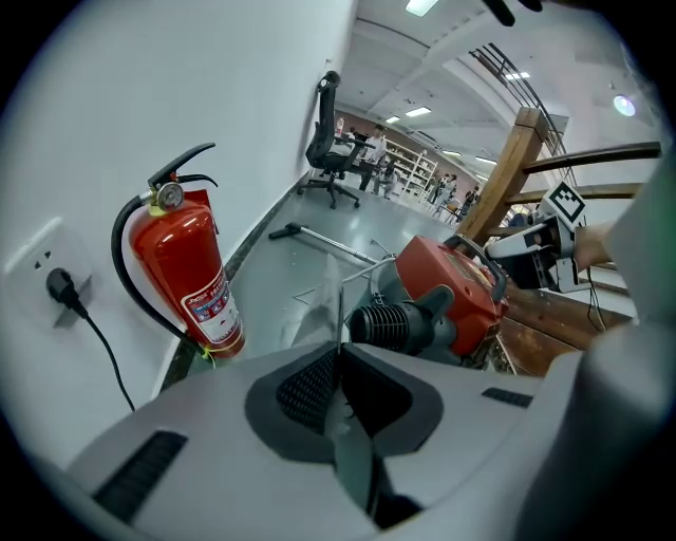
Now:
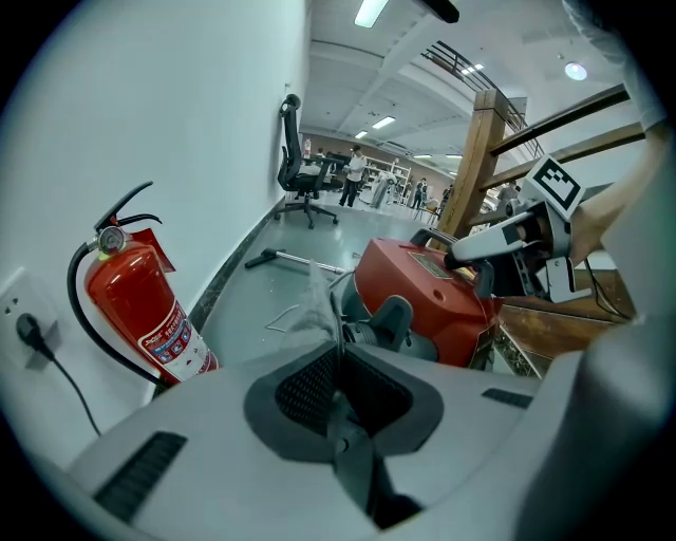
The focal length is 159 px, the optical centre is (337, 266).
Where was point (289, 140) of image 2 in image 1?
[323, 116]
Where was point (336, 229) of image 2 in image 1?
[356, 213]
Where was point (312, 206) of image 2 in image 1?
[335, 186]
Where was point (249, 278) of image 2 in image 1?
[272, 249]
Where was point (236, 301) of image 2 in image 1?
[259, 270]
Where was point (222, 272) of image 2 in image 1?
[248, 239]
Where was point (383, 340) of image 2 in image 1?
[425, 317]
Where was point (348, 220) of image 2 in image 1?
[369, 205]
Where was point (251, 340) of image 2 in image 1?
[273, 308]
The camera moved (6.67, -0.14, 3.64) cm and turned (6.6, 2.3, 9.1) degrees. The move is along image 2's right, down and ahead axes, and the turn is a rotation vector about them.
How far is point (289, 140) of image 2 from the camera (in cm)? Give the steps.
In image 1: (323, 116)
Lens distortion: too large to triangulate
Depth: about 109.0 cm
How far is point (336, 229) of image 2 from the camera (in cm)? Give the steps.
In image 1: (356, 213)
Lens distortion: small
Corrected for the turn = (356, 213) rotated by (-6.6, -2.3, -9.1) degrees = (342, 231)
Parallax in x = 342 - 336 = 6 px, too small to triangulate
Depth: about 152.7 cm
